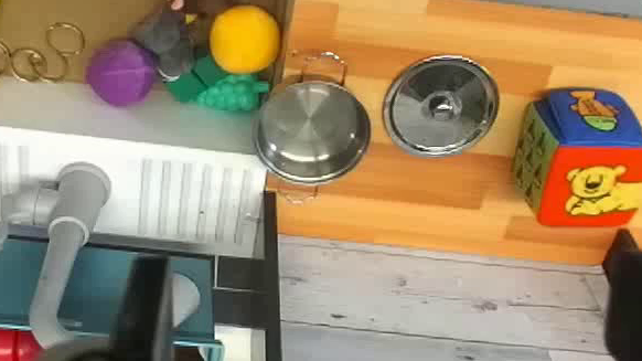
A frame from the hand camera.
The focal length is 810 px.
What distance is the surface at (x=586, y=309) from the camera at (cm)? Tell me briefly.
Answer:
About 73.1 cm.
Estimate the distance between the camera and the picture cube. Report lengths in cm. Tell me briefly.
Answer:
Approximately 63.7 cm.
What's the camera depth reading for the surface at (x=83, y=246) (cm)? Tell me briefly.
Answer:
Looks like 67.7 cm.
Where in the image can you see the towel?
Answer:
I can't spot any towel.
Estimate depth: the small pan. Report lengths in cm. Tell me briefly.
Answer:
Estimated at 68.3 cm.
